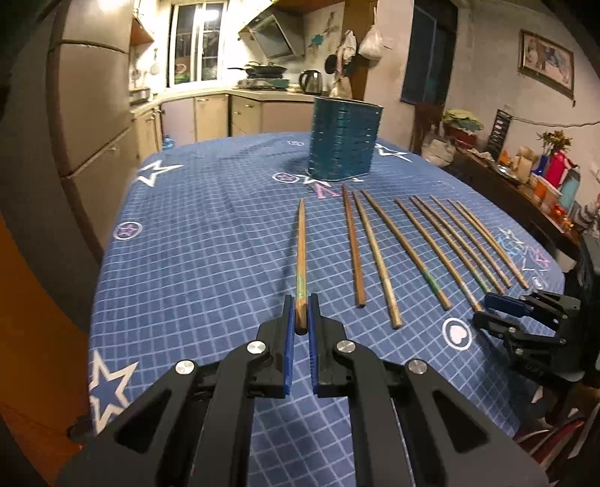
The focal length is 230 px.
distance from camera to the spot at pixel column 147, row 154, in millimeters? 1264 millimeters
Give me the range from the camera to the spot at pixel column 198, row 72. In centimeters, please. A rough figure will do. 222 centimeters
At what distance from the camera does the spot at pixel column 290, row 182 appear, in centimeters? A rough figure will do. 36 centimeters
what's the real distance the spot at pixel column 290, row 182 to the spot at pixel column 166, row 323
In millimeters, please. 279 millimeters
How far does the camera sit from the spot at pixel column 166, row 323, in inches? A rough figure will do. 6 inches
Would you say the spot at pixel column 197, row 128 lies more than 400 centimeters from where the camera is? No
